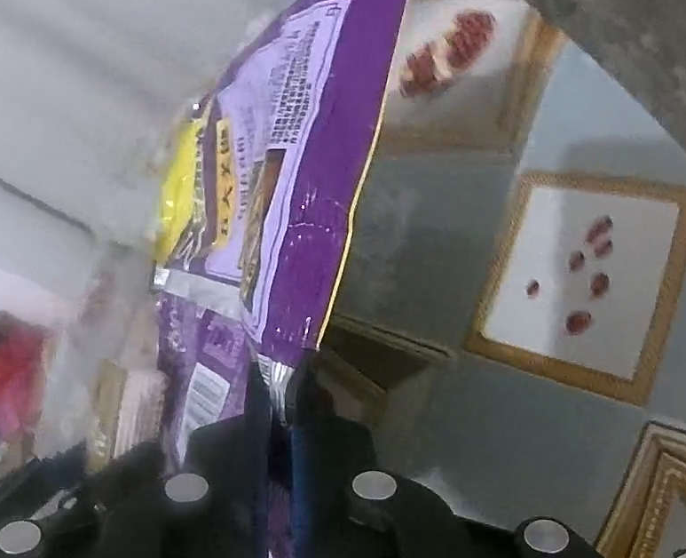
Operator: Which lies at the greater depth: the spot at (84, 48) or the purple bag seen at (291, 161)?
Robot: spot at (84, 48)
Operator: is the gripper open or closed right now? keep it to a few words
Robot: closed on the packet
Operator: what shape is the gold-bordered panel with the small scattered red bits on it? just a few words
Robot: roughly square, four-sided
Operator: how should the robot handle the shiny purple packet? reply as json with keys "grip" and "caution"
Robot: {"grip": "pinch it gently by an edge", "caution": "don't squeeze too hard, the thin packaging could crush or tear"}
